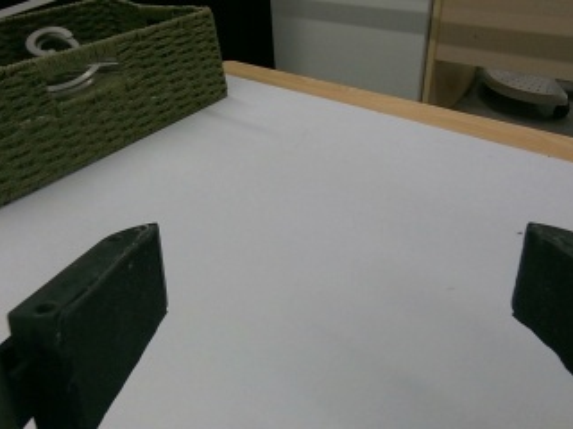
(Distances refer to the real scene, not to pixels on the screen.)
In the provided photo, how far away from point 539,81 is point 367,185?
1.715m

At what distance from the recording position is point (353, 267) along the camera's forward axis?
30.1 cm

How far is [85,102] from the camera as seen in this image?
43.7 centimetres

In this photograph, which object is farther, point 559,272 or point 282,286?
point 282,286

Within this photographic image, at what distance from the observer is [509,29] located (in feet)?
4.033

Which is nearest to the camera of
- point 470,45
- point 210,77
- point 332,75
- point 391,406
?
point 391,406

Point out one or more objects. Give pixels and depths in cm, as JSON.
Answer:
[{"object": "white tabletop", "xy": [328, 161], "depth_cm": 41.9}]

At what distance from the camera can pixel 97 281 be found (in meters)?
0.069

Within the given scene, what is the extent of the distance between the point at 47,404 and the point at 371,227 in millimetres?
293

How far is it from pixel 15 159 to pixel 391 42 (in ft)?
4.569

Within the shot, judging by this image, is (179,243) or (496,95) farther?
(496,95)

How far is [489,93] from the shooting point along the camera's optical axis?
1.831 m

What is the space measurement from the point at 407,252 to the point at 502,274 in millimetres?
70

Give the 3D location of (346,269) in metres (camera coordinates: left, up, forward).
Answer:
(-0.047, -0.042, 0.300)

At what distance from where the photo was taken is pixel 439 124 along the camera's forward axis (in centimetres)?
48.1

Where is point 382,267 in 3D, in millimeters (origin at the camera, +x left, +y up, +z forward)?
(-74, -41, 298)

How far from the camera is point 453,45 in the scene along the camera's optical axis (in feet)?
4.477

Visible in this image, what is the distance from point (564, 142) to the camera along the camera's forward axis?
1.419ft
